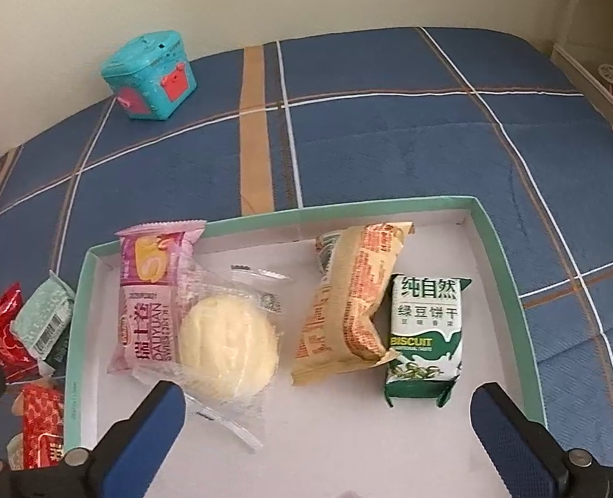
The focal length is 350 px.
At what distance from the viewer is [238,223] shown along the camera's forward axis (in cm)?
23.0

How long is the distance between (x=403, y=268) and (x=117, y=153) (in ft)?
1.039

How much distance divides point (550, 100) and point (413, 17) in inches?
8.67

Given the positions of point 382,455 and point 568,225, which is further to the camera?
point 568,225

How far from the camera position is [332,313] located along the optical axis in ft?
0.555

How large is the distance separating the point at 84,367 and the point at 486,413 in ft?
0.816

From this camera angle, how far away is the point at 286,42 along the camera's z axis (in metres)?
0.406

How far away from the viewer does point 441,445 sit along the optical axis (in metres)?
0.166

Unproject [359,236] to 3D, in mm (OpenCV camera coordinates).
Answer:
(29, -7, 192)

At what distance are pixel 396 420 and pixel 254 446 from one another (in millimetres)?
85

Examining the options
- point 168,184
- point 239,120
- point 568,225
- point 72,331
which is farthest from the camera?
point 239,120

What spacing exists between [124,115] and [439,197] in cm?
38.2

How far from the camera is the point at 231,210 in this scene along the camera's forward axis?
267 millimetres

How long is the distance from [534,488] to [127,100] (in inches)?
17.46

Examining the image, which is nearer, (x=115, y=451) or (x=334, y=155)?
(x=115, y=451)

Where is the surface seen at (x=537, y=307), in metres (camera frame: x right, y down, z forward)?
(0.161, 0.037, 0.200)

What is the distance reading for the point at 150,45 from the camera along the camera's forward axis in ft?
0.969

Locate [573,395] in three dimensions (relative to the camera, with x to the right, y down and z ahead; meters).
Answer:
(0.179, 0.094, 0.165)

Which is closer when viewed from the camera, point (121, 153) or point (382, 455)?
point (382, 455)

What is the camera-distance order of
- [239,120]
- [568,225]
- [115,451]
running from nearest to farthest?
1. [115,451]
2. [568,225]
3. [239,120]

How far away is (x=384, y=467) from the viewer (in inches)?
6.47

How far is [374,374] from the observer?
19.3 centimetres

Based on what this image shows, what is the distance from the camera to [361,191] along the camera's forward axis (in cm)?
26.2
